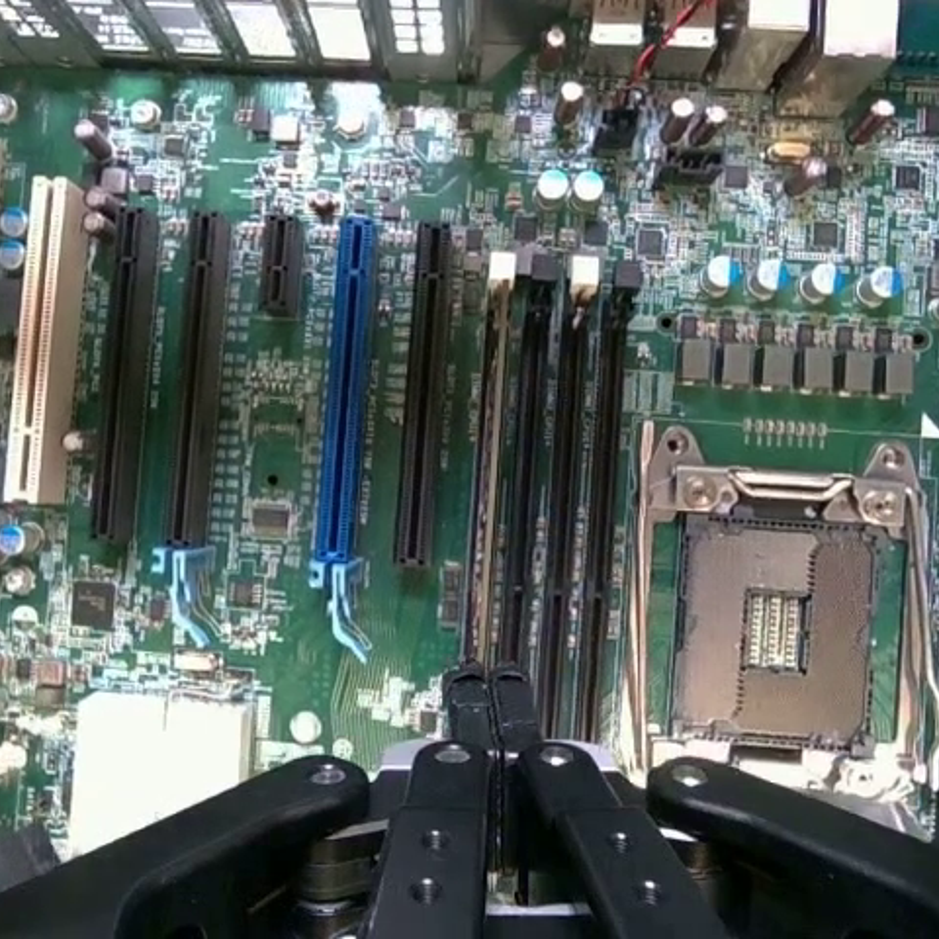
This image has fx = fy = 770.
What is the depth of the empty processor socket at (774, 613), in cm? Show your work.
Real size ≈ 5.7 cm
Opposite edges: (767, 745), (780, 522)
Apparent size = √((780 − 767)² + (745 − 522)²) = 223 px
Distance from the camera = focal length × real size / apparent size = 770 × 5.7 / 223 = 19.7 cm
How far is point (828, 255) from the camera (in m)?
0.20
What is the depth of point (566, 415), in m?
0.20
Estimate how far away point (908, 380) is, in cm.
19.5
